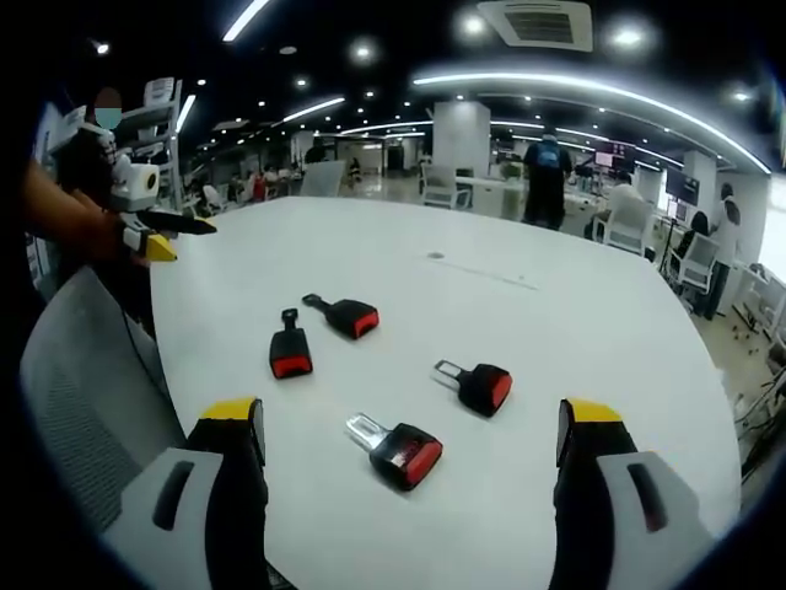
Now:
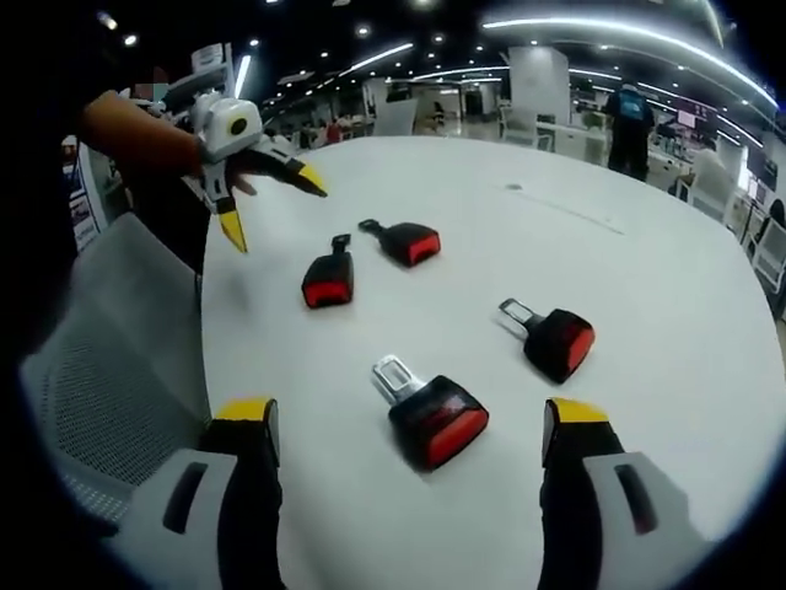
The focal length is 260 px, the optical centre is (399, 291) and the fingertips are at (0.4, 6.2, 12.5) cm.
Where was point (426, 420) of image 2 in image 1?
[398, 455]
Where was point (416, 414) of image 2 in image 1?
[390, 452]
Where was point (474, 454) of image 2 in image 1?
[437, 478]
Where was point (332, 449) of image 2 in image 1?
[327, 492]
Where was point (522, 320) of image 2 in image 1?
[454, 375]
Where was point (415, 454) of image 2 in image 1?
[393, 484]
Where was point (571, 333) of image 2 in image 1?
[493, 380]
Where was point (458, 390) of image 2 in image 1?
[417, 430]
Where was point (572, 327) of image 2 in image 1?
[493, 376]
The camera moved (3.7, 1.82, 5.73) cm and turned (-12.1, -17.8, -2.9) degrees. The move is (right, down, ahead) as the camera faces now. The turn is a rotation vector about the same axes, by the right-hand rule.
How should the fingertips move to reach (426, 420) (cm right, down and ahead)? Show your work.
Match in image 1: (398, 455)
Lens distortion: too large to triangulate
Depth by eye ≈ 13.2 cm
Right of the camera ≈ 1.5 cm
Down from the camera ≈ 7.2 cm
From the fingertips = (right, down, depth) − fingertips = (1.5, 7.2, 13.2) − (0.4, 6.2, 12.5) = (1.1, 1.0, 0.7) cm
Is that point where the fingertips would close? maybe
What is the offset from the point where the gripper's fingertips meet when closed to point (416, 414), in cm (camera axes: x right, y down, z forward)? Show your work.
Match in image 1: (390, 452)
Lens distortion: too large to triangulate
Depth by eye ≈ 13.7 cm
Right of the camera ≈ 1.0 cm
Down from the camera ≈ 7.1 cm
From the fingertips = (right, down, depth) − fingertips = (1.0, 7.1, 13.7) − (0.4, 6.2, 12.5) = (0.6, 0.9, 1.2) cm
Is that point where the fingertips would close? maybe
